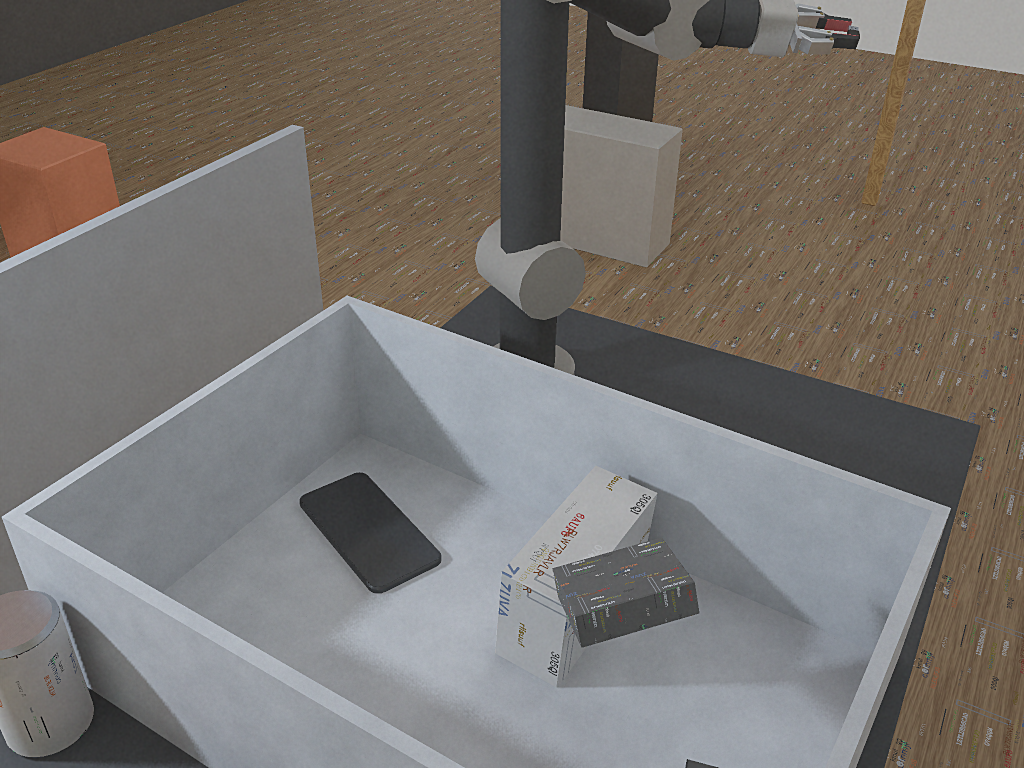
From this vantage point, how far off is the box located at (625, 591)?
71.8 cm

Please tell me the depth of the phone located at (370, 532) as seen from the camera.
96.8 cm

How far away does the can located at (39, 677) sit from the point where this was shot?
72.8 cm

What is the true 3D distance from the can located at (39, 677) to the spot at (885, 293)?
244.9 cm

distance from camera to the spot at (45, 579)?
76.2 cm

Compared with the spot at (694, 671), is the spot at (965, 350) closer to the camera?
no

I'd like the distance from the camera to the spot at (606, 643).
86.9 cm

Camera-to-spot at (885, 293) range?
271.3 cm

